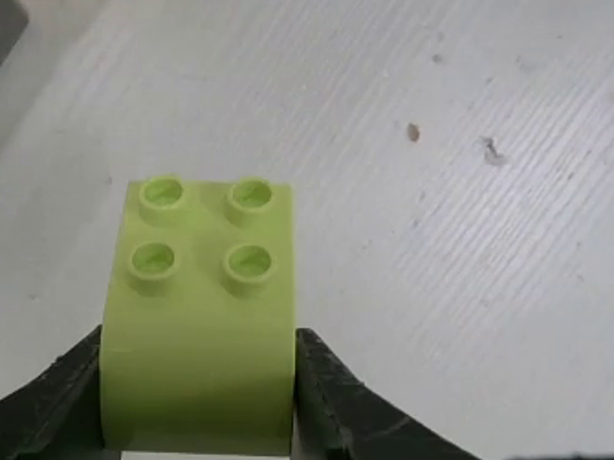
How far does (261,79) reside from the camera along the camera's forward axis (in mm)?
226

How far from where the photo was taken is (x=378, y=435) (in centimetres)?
8.8

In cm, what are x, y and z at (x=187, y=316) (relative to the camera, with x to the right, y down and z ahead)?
(-1.9, 1.4, 11.5)

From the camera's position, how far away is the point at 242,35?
224 millimetres

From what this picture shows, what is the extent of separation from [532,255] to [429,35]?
3.18 inches

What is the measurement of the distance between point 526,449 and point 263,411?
17.3 centimetres

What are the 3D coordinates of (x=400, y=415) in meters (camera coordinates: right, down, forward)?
(0.012, 0.025, 0.097)

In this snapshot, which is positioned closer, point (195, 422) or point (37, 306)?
point (195, 422)

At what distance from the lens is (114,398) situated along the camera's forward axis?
0.112 metres

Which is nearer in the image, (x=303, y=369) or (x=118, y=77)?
(x=303, y=369)

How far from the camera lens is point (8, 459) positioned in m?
0.076

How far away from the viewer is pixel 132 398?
112 mm

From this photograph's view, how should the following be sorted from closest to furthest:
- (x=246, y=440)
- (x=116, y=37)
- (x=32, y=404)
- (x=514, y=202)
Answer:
(x=32, y=404) < (x=246, y=440) < (x=116, y=37) < (x=514, y=202)

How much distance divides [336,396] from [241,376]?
0.060 feet

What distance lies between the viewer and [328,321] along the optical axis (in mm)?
238

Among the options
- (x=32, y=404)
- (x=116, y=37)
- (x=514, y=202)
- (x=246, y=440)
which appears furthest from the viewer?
(x=514, y=202)

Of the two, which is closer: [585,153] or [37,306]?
[37,306]

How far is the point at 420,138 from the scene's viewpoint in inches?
9.38

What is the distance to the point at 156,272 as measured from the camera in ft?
0.395

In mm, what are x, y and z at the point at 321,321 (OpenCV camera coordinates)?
(4, 30, 238)

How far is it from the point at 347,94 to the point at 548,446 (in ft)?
0.466

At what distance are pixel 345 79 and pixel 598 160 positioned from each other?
0.297ft
